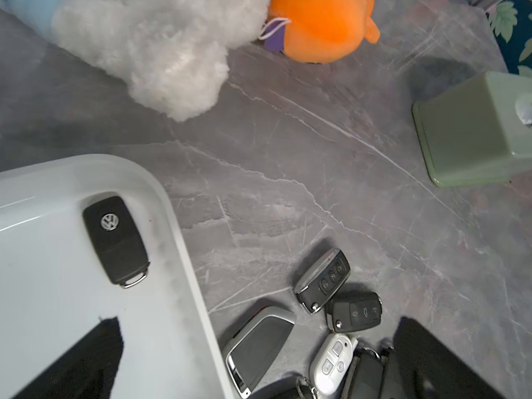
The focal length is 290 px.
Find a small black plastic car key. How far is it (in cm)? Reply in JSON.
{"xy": [360, 390], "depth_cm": 27.6}
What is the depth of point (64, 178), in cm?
20.3
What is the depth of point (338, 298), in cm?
29.6
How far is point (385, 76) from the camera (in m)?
0.438
